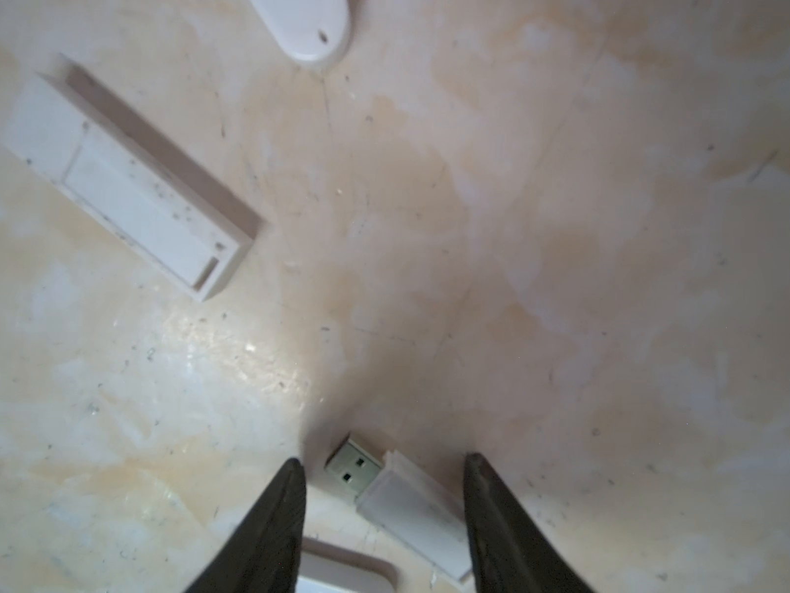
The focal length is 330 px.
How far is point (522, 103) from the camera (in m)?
0.075
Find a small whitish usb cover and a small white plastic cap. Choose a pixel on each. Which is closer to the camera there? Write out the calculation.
Small whitish usb cover: pixel (405, 503), depth ≈ 9.5 cm
Small white plastic cap: pixel (310, 25), depth ≈ 6.9 cm
Comparison: 6.9 < 9.5
Closer: small white plastic cap
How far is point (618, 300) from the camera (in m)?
0.084
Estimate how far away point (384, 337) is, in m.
0.089
